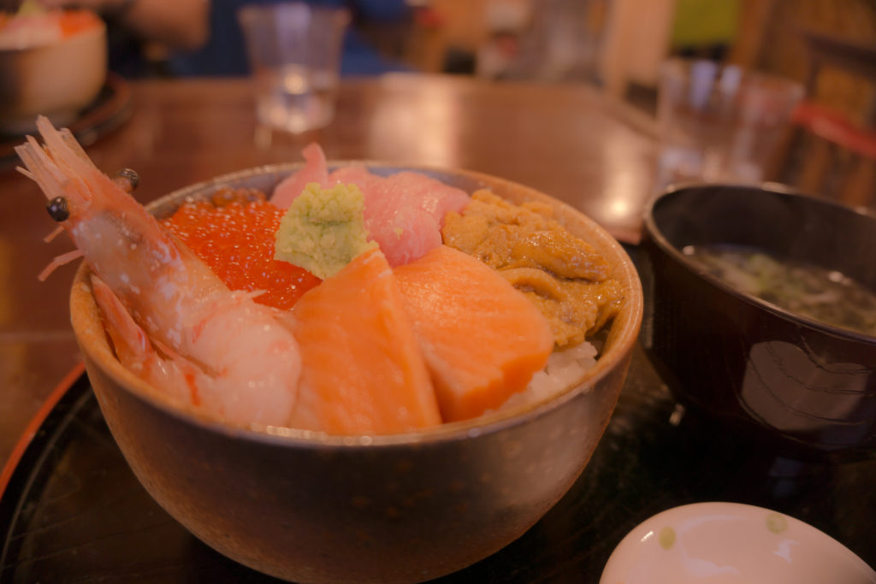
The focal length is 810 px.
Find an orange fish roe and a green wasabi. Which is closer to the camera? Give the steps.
Orange fish roe: pixel (241, 245), depth ≈ 20.9 cm
Green wasabi: pixel (323, 229), depth ≈ 18.7 cm
Compare the depths: 18.7 < 20.9
Closer to the camera: green wasabi
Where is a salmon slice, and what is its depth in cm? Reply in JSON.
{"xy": [360, 356], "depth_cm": 17.1}
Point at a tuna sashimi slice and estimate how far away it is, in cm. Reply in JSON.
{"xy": [385, 204], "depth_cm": 21.0}
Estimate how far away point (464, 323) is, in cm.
18.0
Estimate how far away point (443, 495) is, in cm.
15.6
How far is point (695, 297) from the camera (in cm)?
21.2
